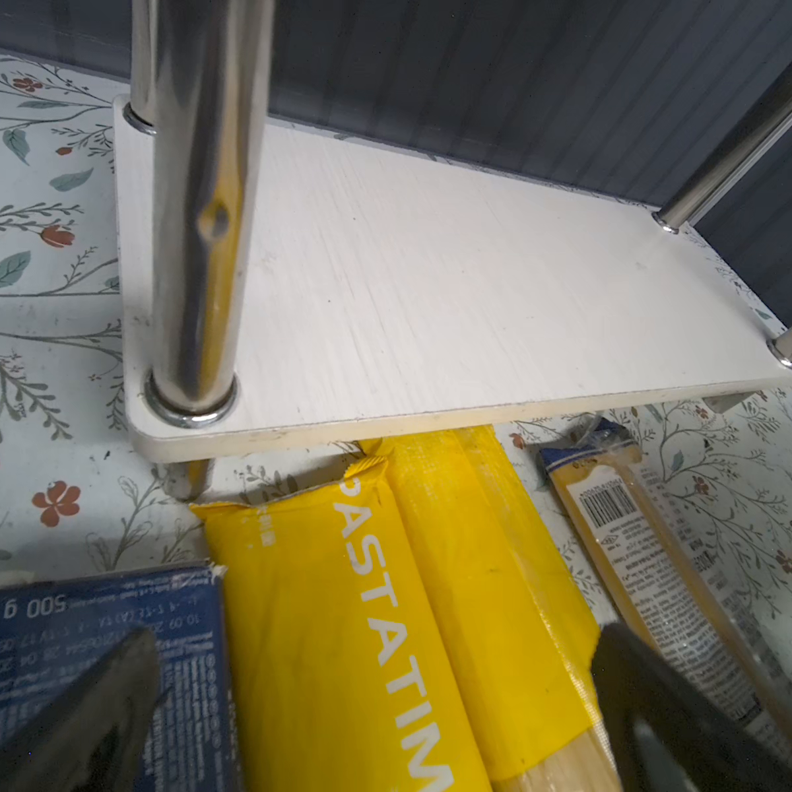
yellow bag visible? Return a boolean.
true
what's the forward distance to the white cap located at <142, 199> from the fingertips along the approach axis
I don't see a white cap.
